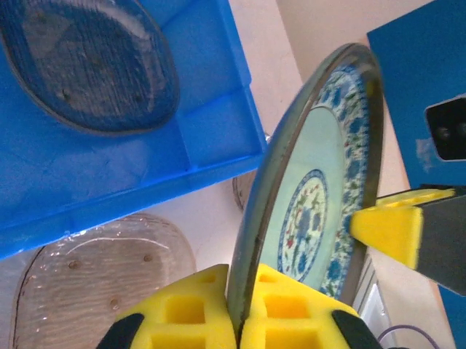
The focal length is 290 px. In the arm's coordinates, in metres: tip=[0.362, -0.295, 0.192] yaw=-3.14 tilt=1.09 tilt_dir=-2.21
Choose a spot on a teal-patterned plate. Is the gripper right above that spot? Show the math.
Teal-patterned plate: at (317, 174)
Where the gripper would land: (56, 279)
Offset right in the image ≈ 0.046 m
Offset up in the image ≈ 0.047 m
Image right, in the arm's axes = (cos(yaw), sin(yaw)) = (cos(-3.14), sin(-3.14)) = (-1.000, -0.002)
Image up, in the arm's axes = (-sin(yaw), cos(yaw)) = (0.002, -1.000)
Move = offset right × image right + offset up × image up = 0.046 × (-1.000, -0.002) + 0.047 × (0.002, -1.000) = (-0.046, -0.047) m
New position = tip + move = (0.362, -0.295) + (-0.046, -0.047) = (0.316, -0.342) m
Length of the move = √((-0.046)² + (-0.047)²) = 0.066 m
Lined up (within 0.02 m)? 0.066 ≥ 0.02, so no
